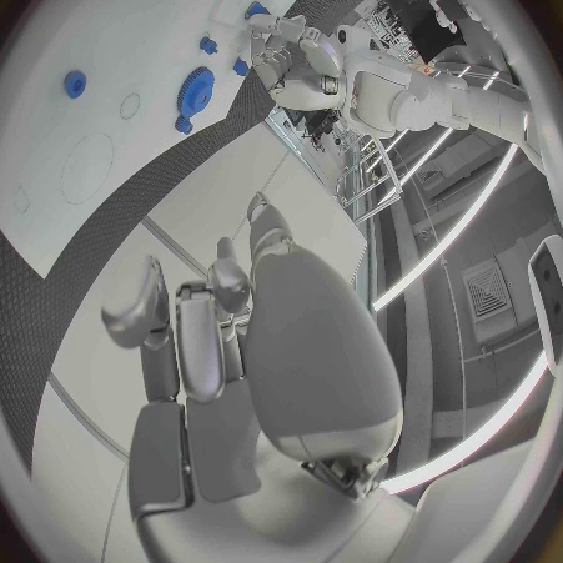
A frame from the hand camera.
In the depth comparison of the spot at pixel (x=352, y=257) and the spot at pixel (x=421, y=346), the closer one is the spot at pixel (x=352, y=257).
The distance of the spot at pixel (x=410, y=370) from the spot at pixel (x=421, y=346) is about 0.29 metres.
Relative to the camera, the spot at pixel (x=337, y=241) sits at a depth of 1.35 metres.
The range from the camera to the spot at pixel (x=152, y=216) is 0.72 metres.
